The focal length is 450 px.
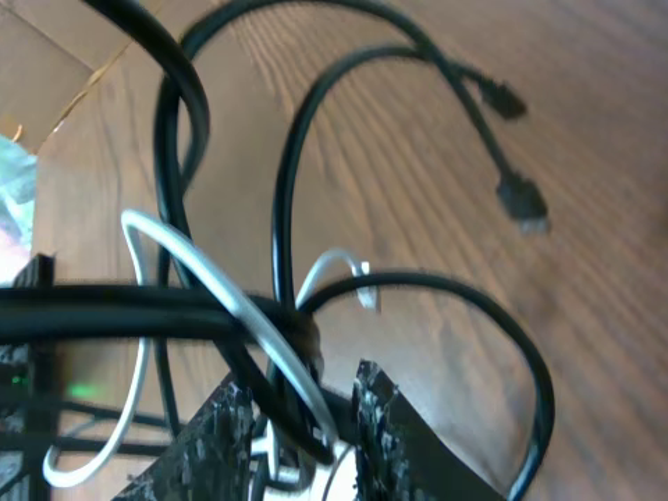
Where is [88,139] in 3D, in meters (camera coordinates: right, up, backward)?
(-0.399, 0.180, -0.697)

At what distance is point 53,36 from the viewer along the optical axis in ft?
2.38

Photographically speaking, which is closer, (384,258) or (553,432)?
(553,432)

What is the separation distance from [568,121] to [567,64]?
43 mm

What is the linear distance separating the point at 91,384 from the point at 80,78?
0.62m

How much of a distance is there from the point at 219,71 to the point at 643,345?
19.80 inches

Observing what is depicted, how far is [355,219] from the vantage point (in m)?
0.34

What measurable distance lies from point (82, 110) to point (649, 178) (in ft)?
2.74

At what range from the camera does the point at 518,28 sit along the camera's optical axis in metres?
0.33

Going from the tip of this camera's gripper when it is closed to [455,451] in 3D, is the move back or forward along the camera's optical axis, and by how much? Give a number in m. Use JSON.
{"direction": "forward", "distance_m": 0.145}

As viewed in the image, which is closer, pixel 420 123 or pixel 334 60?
pixel 420 123

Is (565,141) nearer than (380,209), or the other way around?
(565,141)

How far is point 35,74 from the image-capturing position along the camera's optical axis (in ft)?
2.47

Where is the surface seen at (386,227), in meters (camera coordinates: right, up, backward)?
(0.035, 0.016, -0.318)

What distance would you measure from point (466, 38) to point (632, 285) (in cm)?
21.7

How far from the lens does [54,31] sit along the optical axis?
0.72 metres

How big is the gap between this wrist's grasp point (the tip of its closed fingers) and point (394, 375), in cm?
18.8

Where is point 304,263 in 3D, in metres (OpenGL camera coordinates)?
(-0.023, -0.010, -0.344)

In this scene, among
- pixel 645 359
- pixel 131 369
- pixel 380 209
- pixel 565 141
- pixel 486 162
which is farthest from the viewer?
pixel 131 369

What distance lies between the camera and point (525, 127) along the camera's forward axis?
292mm

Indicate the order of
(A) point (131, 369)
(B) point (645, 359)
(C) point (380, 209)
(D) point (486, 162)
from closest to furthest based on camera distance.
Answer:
1. (B) point (645, 359)
2. (D) point (486, 162)
3. (C) point (380, 209)
4. (A) point (131, 369)

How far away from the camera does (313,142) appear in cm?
39.4

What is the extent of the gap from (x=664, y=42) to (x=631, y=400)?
198 mm

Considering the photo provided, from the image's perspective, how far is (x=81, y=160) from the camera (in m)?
0.68

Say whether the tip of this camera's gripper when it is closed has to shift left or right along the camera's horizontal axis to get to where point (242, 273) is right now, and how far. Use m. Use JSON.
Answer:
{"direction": "left", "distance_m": 0.068}

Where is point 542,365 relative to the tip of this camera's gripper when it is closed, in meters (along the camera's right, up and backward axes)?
(0.111, -0.022, -0.137)

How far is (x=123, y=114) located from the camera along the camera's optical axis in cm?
65.8
